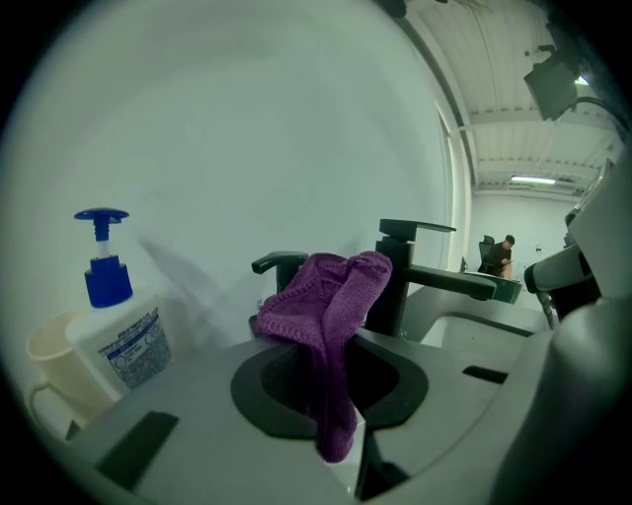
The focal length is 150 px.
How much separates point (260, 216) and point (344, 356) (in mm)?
138

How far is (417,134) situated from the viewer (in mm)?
334

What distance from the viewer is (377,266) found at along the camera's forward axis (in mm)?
97

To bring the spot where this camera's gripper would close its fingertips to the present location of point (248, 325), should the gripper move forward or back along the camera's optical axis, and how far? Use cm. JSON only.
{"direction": "forward", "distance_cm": 3.7}

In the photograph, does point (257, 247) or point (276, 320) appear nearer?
point (276, 320)

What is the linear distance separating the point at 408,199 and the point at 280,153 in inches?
12.15

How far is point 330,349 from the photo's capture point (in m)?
0.081

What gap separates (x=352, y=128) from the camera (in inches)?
7.41

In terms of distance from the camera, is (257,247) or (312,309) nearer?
(312,309)

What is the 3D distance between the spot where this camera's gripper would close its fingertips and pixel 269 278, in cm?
8.0

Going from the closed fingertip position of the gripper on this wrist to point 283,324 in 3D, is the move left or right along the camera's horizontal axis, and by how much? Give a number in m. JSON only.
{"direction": "left", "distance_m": 0.029}

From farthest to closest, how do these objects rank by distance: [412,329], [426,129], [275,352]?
[426,129] → [412,329] → [275,352]

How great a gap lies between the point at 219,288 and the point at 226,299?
13 millimetres

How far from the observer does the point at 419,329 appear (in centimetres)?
22.8

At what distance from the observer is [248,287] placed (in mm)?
143

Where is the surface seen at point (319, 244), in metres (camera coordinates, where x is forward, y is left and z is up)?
(0.186, -0.001, 0.011)

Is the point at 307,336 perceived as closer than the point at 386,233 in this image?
Yes

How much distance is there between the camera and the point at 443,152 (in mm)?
537

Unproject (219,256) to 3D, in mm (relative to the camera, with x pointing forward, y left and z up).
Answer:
(124, 92, -4)

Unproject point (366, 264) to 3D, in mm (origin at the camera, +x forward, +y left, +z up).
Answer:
(98, -33, -8)

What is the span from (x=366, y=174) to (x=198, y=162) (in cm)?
22.4

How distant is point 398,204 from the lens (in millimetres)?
288

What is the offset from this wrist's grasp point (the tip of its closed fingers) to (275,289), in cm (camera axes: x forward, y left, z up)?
(5.1, 5.7, 1.2)

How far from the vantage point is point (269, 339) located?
0.079m

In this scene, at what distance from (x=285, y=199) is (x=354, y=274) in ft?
0.352

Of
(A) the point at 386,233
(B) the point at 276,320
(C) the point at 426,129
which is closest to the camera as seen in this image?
(B) the point at 276,320

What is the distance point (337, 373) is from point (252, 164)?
187 mm
